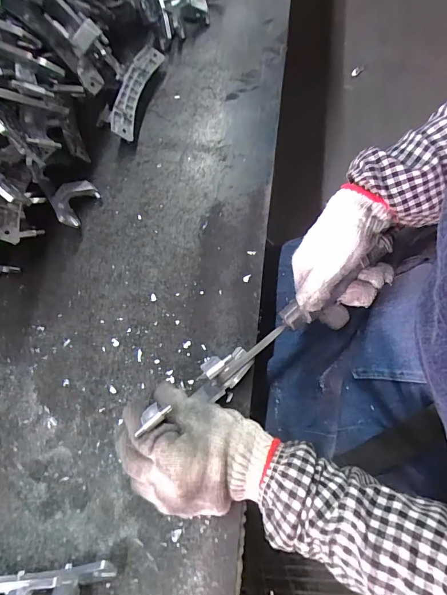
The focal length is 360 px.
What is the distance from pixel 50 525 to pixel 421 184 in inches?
19.24

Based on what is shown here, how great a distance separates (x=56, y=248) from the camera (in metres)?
0.451

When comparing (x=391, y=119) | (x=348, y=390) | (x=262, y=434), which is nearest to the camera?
(x=262, y=434)

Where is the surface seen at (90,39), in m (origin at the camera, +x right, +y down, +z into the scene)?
(-0.160, -0.311, 0.438)

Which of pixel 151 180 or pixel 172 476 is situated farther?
pixel 151 180

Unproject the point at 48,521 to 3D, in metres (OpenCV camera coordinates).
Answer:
(-0.170, 0.218, 0.356)

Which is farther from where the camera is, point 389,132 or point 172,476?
point 389,132

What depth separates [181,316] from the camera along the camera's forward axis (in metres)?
0.425

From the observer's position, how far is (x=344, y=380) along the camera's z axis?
1.408ft

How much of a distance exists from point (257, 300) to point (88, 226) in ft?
0.767

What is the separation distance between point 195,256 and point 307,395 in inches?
8.63

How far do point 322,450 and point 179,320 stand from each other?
220 millimetres

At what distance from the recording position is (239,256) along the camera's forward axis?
0.445m

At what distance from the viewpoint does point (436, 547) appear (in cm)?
25.0

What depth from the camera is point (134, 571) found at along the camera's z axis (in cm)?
34.2

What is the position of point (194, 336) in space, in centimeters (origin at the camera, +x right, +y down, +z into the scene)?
(-3.4, 4.5, 41.8)

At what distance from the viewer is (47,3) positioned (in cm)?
40.8

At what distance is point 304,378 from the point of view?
0.459 metres

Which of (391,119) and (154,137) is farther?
(391,119)

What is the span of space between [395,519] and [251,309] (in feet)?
0.772

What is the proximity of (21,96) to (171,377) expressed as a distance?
1.075 feet

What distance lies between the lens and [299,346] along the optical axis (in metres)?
0.461

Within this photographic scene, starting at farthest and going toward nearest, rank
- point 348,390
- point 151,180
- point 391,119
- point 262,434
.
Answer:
1. point 391,119
2. point 151,180
3. point 348,390
4. point 262,434
